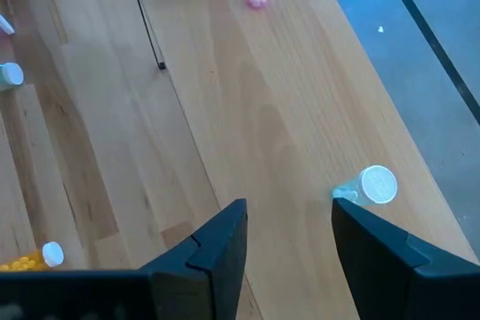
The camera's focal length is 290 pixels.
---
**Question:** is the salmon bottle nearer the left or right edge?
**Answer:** left

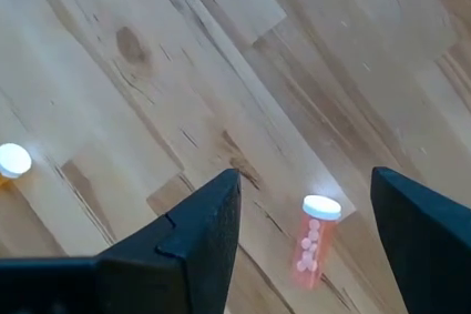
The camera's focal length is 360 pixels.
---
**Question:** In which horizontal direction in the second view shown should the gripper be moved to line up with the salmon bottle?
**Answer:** right

